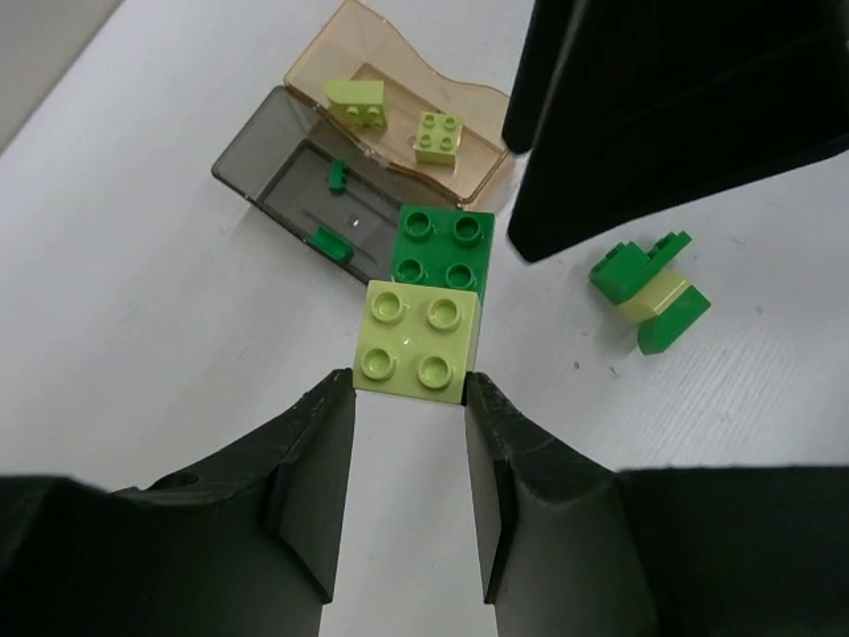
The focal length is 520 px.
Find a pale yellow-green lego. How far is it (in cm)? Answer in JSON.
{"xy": [358, 102], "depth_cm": 38.5}
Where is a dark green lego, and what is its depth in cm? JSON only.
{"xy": [443, 246], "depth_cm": 16.5}
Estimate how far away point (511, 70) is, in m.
0.42
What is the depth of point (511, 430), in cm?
9.7
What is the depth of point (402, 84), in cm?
42.1
